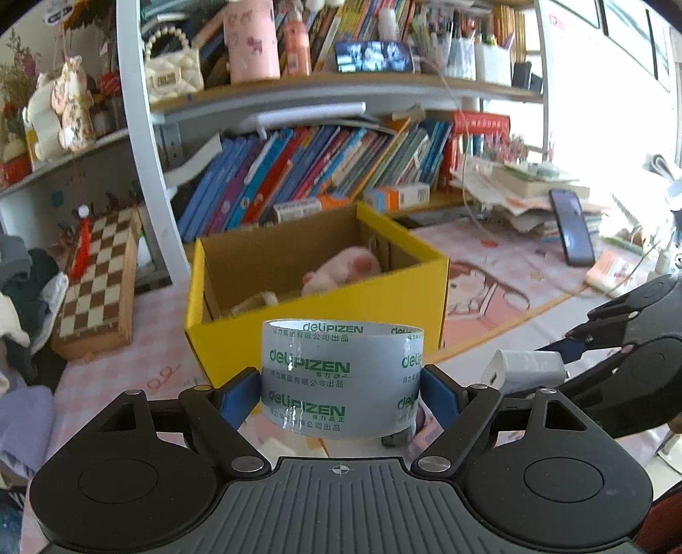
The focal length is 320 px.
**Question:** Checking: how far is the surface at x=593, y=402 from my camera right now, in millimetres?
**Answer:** The camera is 107 millimetres from the surface at x=593, y=402.

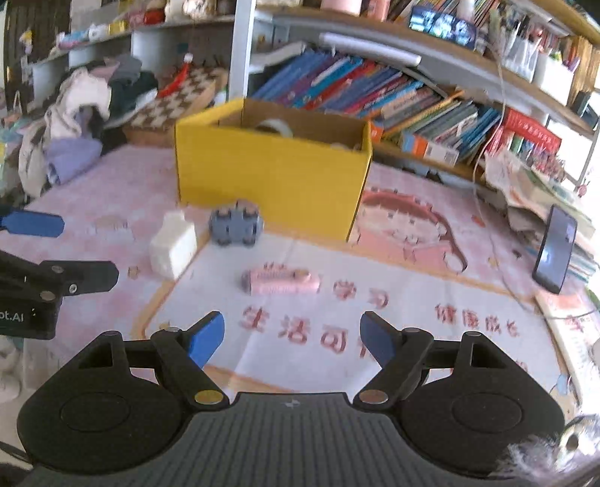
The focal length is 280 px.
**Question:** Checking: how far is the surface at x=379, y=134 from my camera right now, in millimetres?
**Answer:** The camera is 586 millimetres from the surface at x=379, y=134.

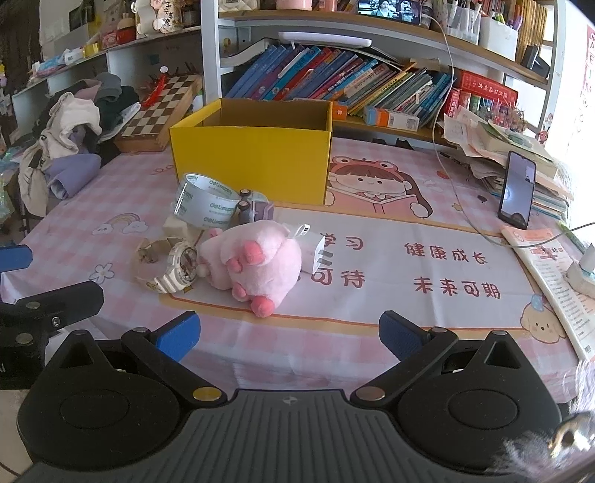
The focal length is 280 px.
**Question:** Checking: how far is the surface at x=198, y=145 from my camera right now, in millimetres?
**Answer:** The camera is 373 millimetres from the surface at x=198, y=145.

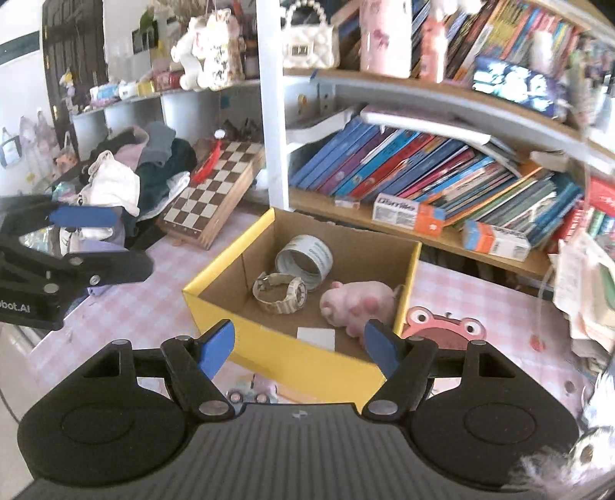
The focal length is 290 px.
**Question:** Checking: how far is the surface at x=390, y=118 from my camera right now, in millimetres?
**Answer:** The camera is 389 millimetres from the surface at x=390, y=118.

